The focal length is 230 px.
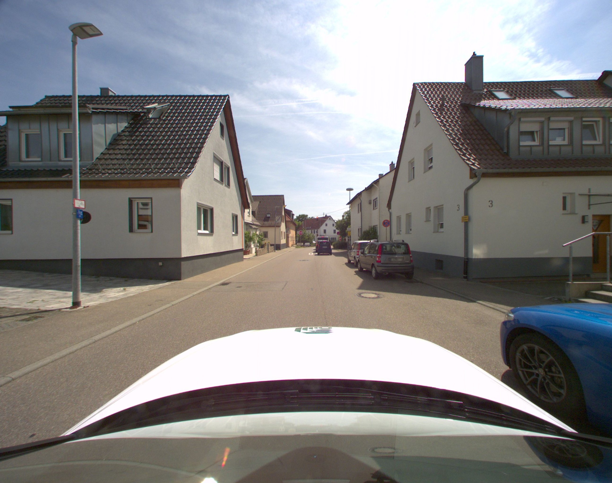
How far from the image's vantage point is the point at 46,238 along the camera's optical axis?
349 inches

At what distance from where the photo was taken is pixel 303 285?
7910 mm

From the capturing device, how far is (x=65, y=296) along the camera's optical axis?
6086 millimetres

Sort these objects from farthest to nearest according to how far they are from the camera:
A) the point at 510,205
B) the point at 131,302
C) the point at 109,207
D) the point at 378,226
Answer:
the point at 378,226 > the point at 109,207 > the point at 510,205 > the point at 131,302

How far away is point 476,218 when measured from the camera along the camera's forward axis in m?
7.94

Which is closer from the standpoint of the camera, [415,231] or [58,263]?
[58,263]

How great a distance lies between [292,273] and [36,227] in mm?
10149

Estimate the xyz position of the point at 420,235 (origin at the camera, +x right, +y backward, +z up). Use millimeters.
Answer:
(5668, -11812, 209)

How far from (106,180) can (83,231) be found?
2188mm

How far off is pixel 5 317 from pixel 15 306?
0.79 metres

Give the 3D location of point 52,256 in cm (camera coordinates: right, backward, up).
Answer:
(-1000, -888, -64)

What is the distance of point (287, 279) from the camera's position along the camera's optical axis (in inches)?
354

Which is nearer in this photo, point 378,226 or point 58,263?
point 58,263

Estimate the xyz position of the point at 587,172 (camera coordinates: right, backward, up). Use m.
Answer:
(9.29, -7.68, 2.22)

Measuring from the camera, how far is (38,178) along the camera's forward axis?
336 inches

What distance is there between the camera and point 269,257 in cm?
2087

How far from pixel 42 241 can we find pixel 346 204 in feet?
96.3

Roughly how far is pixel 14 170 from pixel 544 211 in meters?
20.1

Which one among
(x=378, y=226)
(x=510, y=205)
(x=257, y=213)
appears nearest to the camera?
(x=510, y=205)

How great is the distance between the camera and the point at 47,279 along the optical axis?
26.0 feet

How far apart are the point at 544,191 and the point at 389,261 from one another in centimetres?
572

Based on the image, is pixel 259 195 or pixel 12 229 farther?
pixel 259 195

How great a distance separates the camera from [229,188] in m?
14.1
